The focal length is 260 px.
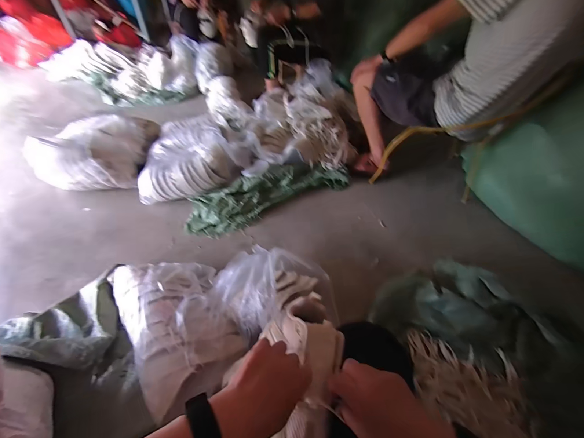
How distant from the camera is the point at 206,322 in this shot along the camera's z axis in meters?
0.701

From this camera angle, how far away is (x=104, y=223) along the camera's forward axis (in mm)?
1035

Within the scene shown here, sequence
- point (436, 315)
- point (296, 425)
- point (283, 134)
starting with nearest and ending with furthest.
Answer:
point (296, 425) → point (436, 315) → point (283, 134)

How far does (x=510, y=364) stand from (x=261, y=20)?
178.4cm

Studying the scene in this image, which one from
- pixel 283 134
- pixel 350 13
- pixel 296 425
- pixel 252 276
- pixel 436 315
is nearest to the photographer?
pixel 296 425

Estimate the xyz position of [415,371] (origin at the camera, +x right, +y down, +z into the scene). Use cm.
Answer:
(32.9, 40.5, 68.0)

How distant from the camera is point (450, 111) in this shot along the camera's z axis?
3.163ft

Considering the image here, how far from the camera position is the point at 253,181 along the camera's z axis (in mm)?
1157

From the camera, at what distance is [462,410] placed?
623 millimetres

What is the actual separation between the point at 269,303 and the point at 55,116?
194.2 centimetres

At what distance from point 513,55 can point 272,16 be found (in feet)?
3.741

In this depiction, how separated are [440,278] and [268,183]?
812 millimetres

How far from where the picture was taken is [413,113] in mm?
1024

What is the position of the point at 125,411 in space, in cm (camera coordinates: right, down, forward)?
(-42.5, 49.3, 65.4)

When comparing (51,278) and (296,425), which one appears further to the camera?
(51,278)

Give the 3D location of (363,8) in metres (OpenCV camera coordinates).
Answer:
(0.464, -1.364, 1.656)

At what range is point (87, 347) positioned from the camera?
26.87 inches

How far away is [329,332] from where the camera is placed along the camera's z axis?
1.287ft

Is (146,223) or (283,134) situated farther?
(283,134)

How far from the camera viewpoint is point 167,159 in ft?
3.556

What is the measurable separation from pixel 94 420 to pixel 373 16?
234.4 cm

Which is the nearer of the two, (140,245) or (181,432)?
(181,432)

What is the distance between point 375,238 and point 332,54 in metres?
1.190
